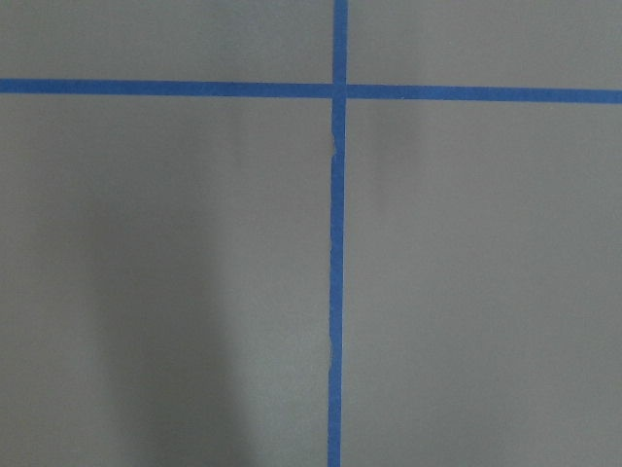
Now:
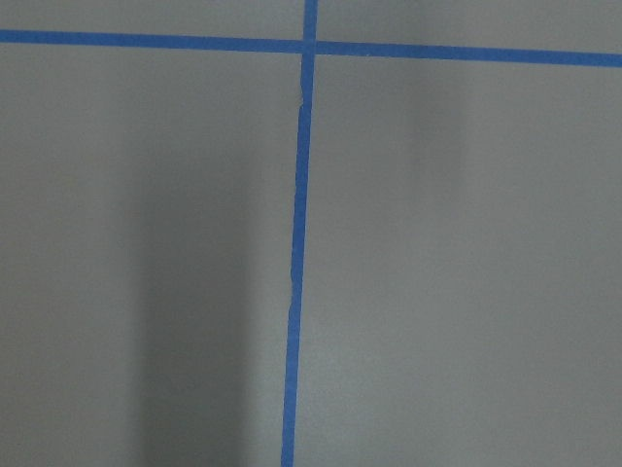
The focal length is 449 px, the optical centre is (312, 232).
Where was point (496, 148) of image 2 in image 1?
[534, 190]
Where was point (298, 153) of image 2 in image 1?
[331, 204]
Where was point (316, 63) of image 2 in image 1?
[347, 106]
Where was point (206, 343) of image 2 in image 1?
[241, 410]
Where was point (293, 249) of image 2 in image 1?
[330, 306]
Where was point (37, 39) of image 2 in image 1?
[26, 87]
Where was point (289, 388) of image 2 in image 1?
[331, 449]
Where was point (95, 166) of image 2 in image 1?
[106, 229]
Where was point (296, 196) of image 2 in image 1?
[331, 250]
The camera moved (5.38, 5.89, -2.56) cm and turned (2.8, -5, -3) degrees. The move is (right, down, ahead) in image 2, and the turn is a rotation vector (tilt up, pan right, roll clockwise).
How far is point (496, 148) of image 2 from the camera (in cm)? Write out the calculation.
Match in image 1: (534, 190)
Lens distortion: small
With the camera's turn undone = (534, 190) rotated by (-2.8, 5, 3) degrees = (586, 224)
Parallax in x = 586 - 496 = 90 px
Pixels from centre = 586 - 312 = 274 px
Depth = (focal length * move right - pixels from centre * move ahead) / parallax = (449 * 5.38 - 274 * (-2.56)) / 90 = (2415.62 - (-701.44)) / 90 = 3117.06 / 90 = 34.6 cm
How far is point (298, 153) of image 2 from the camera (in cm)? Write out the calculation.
Match in image 1: (331, 204)
Lens distortion: small
With the camera's turn undone = (331, 204) rotated by (-2.8, 5, 3) degrees = (371, 228)
Parallax in y = 228 - 153 = 75 px
Pixels from centre = 228 - 232 = -4 px
Depth = (focal length * move down - pixels from centre * move ahead) / parallax = (449 * 5.89 - (-4) * (-2.56)) / 75 = (2644.61 - 10.24) / 75 = 2634.37 / 75 = 35.1 cm
